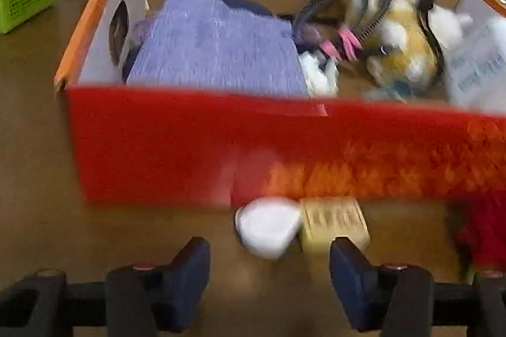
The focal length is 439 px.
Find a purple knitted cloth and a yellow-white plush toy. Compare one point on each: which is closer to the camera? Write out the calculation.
Purple knitted cloth: at (218, 50), depth ≈ 24.7 cm
Yellow-white plush toy: at (411, 35), depth ≈ 29.2 cm
Comparison: 24.7 < 29.2
Closer to the camera: purple knitted cloth
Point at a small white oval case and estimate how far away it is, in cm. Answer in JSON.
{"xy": [268, 225], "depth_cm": 19.3}
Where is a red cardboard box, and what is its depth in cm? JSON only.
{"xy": [277, 152], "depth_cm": 18.4}
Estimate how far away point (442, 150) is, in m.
0.200
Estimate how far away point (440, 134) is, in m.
0.192
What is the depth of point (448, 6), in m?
0.399
